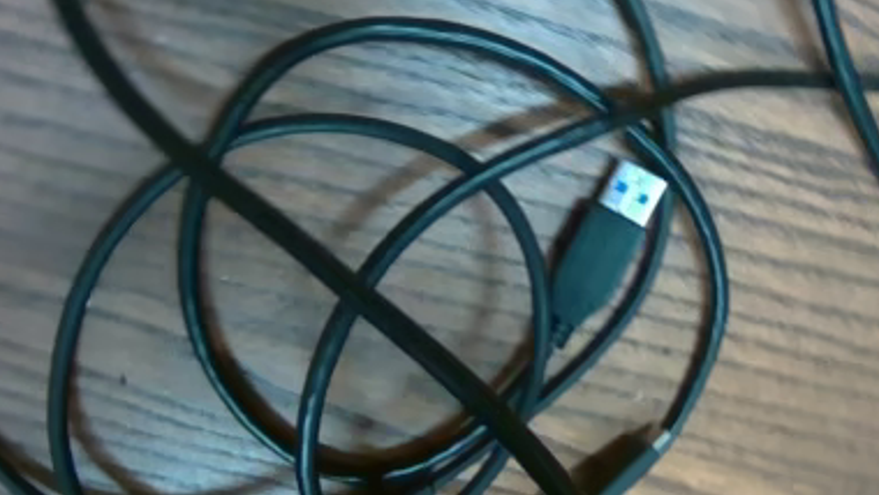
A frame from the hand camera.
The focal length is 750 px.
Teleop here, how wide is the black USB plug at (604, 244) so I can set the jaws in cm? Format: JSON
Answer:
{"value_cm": 1.5}
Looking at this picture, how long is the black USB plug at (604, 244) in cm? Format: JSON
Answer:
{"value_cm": 4.5}
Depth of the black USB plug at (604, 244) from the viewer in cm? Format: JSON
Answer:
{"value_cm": 18.1}
